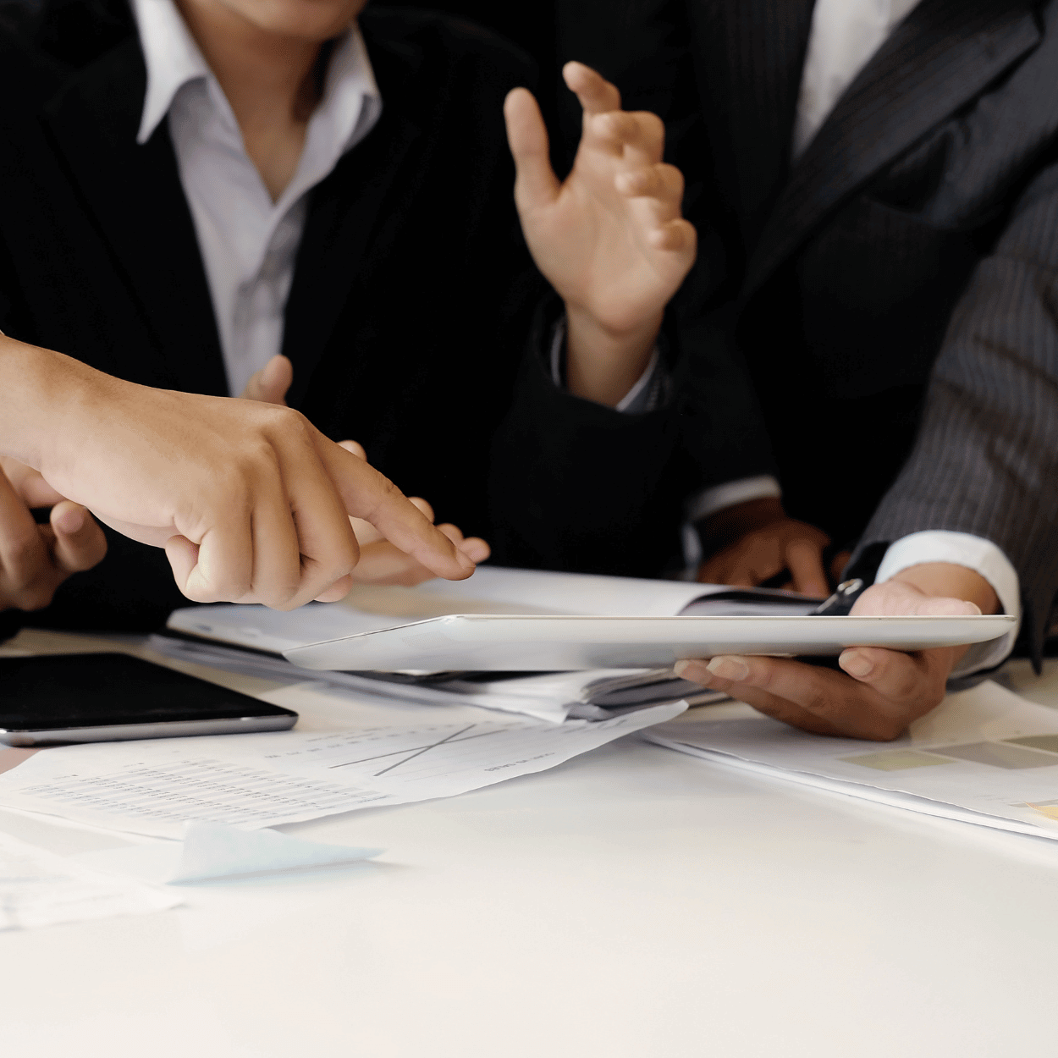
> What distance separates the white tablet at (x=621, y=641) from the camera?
approximately 23.2 inches
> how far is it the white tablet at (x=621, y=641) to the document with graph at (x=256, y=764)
approximately 5.2 inches
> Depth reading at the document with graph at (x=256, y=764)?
approximately 24.3 inches
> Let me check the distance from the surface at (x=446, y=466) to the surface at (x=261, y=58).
approximately 10.6 inches
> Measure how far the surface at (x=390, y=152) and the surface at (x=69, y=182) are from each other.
approximately 7.5 inches
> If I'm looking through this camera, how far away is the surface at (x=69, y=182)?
approximately 38.7 inches
